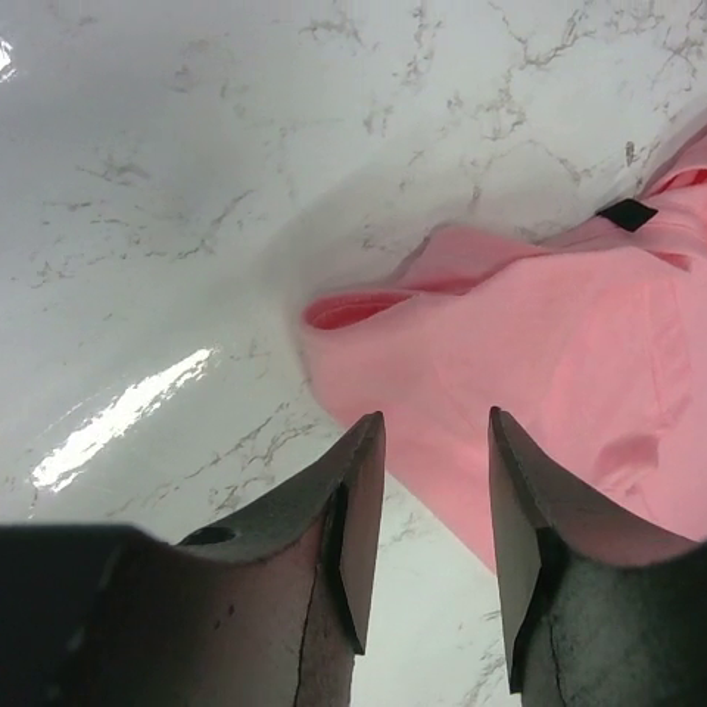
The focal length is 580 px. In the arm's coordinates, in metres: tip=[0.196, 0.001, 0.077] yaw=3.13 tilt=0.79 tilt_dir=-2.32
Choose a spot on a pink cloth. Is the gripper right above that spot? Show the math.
Pink cloth: pixel (672, 357)
Where the gripper would land: (340, 366)
Error right in the image ≈ 0.210 m
Error up in the image ≈ -0.041 m
Image right, in the arm's axes = (cos(yaw), sin(yaw)) = (cos(3.13), sin(3.13)) = (-1.000, 0.012)
Image up, in the arm's axes = (-sin(yaw), cos(yaw)) = (-0.012, -1.000)
Move = error right · image right + error up · image up = 0.210 · (-1.000, 0.012) + (-0.041) · (-0.012, -1.000) = (-0.210, 0.044) m
Target = tip + move = (0.196, 0.001) + (-0.210, 0.044) = (-0.014, 0.045) m
Length of the move = √((-0.210)² + 0.044²) = 0.215 m
Lined up (within 0.02 m)? 0.215 ≥ 0.02, so no
